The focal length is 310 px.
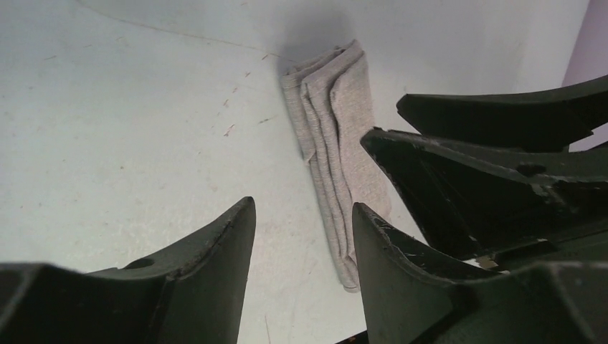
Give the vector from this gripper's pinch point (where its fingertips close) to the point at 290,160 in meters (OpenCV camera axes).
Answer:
(-0.012, -0.029, 0.120)

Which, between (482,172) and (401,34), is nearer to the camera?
(482,172)

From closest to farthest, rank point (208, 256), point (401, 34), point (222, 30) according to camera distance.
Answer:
1. point (208, 256)
2. point (222, 30)
3. point (401, 34)

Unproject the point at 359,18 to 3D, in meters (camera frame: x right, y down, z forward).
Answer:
(0.049, -0.140, 0.277)

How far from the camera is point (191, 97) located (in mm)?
206

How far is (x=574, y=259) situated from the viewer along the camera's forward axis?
4.92 inches

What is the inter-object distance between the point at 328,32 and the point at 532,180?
0.20 m

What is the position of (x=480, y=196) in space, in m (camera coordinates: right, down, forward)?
(0.083, 0.011, 0.145)

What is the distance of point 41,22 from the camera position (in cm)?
15.3

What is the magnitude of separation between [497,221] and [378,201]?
199 mm

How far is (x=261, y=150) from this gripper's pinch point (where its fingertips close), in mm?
112

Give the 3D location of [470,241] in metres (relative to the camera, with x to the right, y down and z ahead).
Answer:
(0.082, 0.034, 0.152)

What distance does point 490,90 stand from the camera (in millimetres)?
470

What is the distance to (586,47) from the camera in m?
0.67

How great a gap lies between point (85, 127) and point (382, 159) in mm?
169

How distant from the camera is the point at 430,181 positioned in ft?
0.52

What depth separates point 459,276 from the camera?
6.1 cm

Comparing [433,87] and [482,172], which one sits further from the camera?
[433,87]

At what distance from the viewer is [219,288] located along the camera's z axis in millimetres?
89

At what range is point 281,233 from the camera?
285 millimetres

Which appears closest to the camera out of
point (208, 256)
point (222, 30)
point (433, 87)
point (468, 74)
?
point (208, 256)

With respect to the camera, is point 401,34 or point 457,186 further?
point 401,34

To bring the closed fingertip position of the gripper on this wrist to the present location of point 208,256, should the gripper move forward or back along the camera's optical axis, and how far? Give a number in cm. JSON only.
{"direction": "back", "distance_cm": 6.8}

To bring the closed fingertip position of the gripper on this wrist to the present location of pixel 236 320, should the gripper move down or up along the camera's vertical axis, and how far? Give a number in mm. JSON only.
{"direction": "down", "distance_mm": 36}

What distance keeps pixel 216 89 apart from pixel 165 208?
0.297 ft

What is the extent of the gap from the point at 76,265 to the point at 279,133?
6.48 inches

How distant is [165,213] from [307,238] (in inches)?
5.57
